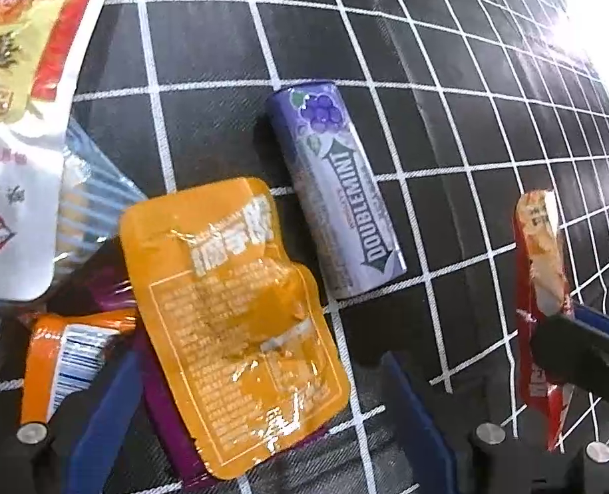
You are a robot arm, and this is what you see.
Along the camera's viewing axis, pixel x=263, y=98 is 15.5 cm out.
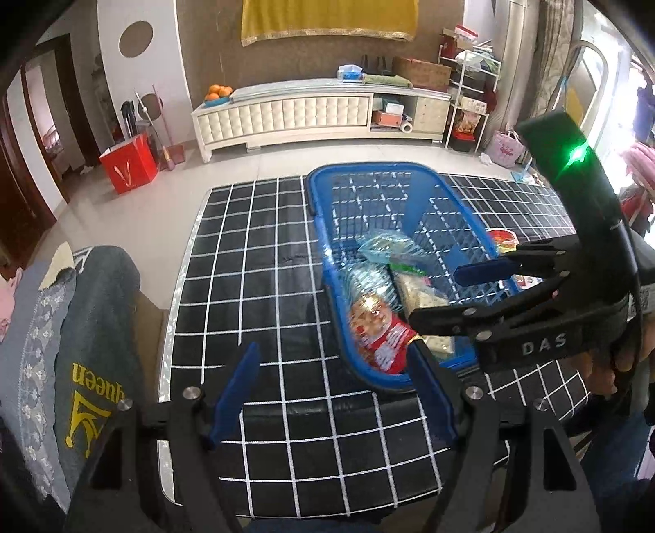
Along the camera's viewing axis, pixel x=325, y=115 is 135.5 cm out.
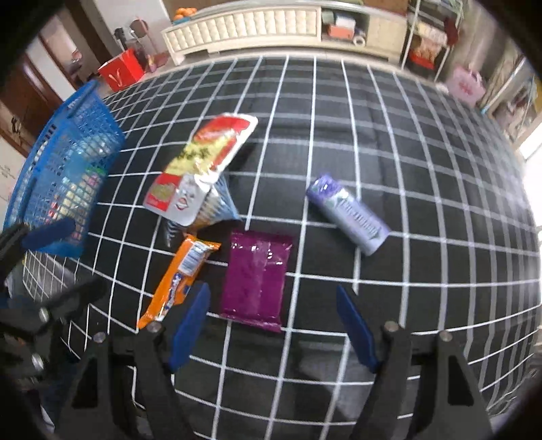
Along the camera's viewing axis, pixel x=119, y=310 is 17.7 cm out.
